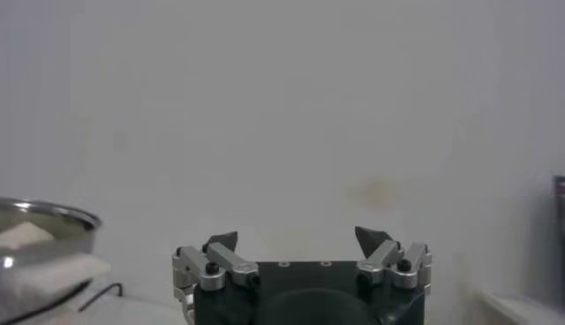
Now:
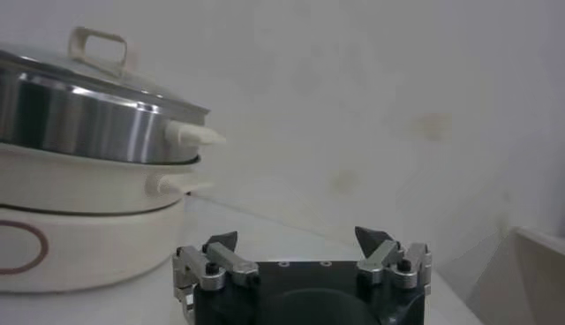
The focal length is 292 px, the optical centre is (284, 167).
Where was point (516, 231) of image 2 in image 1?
[479, 297]
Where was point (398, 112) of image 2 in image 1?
[334, 182]
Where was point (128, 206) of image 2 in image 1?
out of view
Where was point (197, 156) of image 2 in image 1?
[81, 285]
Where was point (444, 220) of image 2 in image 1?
hidden
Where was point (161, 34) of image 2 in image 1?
[83, 126]
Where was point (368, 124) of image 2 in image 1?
[305, 198]
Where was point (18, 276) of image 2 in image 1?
out of view
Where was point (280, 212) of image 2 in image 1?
hidden
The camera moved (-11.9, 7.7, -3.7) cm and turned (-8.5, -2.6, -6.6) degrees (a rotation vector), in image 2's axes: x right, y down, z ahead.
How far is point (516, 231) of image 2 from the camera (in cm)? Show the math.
Same point in image 1: (479, 297)
Lens distortion: small
Corrected for the turn = (479, 297) rotated by (8.5, 2.6, 6.6) degrees = (473, 272)
Shift in x = 473 − 516 = -43 px
Pixels from centre = 473 − 284 = 189 px
Depth = (focal length × move right − pixels from centre × move ahead) / shift = (292 × (-11.9) − 189 × (-3.7)) / (-43) = (-3474.8 − (-699.3)) / (-43) = -2775.5 / (-43) = 64.5 cm
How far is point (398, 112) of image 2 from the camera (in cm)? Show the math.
Same point in image 1: (334, 182)
Lens distortion: small
Corrected for the turn = (334, 182) rotated by (8.5, 2.6, 6.6) degrees = (348, 145)
Shift in x = 348 − 398 = -50 px
Pixels from centre = 348 − 284 = 64 px
Depth = (focal length × move right − pixels from centre × move ahead) / shift = (292 × (-11.9) − 64 × (-3.7)) / (-50) = (-3474.8 − (-236.8)) / (-50) = -3238 / (-50) = 64.8 cm
